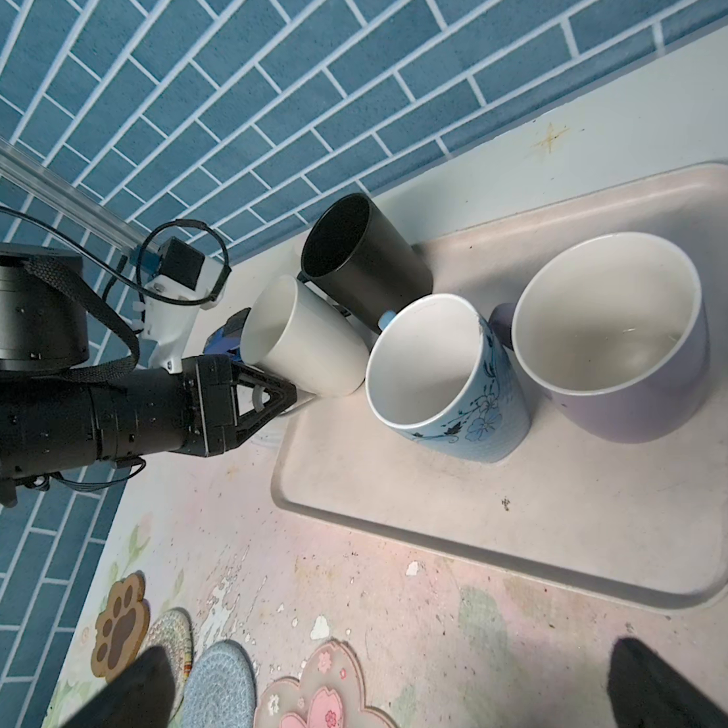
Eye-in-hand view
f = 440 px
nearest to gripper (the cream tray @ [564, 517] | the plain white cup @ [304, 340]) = the cream tray
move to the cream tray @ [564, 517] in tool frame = right: 11.6 cm / down: 9.6 cm / forward: 16.1 cm
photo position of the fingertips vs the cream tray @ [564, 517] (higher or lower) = lower
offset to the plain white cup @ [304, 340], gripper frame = left: 6.3 cm / down: 2.9 cm / forward: 28.9 cm
